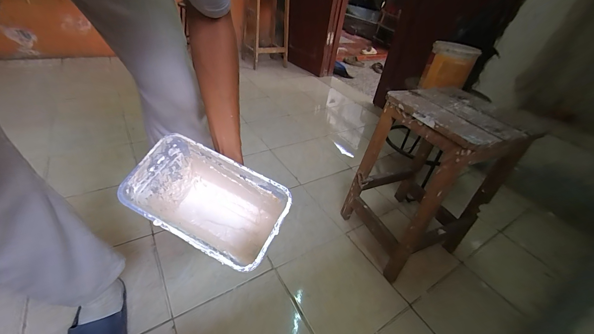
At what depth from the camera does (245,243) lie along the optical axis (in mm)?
428

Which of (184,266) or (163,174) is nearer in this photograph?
(163,174)

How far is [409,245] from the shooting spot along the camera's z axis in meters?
0.775

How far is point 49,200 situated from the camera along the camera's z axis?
456 millimetres

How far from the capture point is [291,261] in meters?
0.846

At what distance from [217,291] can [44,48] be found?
2.322 m

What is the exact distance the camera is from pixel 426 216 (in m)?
0.690

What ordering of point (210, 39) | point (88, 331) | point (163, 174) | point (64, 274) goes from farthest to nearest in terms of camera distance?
1. point (88, 331)
2. point (64, 274)
3. point (210, 39)
4. point (163, 174)

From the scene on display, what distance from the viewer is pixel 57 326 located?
64.4cm

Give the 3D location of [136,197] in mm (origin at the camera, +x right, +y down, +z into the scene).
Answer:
(-213, 40, 339)

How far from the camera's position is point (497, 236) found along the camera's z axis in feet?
3.782

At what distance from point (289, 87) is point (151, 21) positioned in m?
1.543

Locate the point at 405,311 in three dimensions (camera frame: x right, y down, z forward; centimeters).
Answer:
(32.8, 43.6, 77.1)

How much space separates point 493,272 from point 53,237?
1585 millimetres

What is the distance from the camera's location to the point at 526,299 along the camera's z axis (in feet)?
3.483

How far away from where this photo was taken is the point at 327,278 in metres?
0.823

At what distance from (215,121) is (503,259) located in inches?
54.82

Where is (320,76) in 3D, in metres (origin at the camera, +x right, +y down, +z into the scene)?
(0.230, -0.874, 2.456)

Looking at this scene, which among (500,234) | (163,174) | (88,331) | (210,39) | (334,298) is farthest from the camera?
(500,234)

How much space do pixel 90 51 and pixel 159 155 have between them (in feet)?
7.921

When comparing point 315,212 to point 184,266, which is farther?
point 315,212

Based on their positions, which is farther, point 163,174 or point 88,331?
point 88,331

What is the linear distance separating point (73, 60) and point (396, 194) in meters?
2.441
